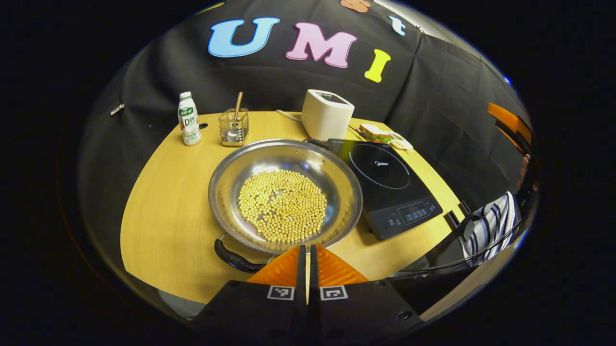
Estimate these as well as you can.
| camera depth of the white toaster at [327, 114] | 17.1in. |
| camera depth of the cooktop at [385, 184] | 12.9in. |
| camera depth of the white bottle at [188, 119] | 13.0in. |
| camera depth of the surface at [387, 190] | 12.4in. |
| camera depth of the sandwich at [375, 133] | 22.1in. |
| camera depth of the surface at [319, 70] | 24.3in. |
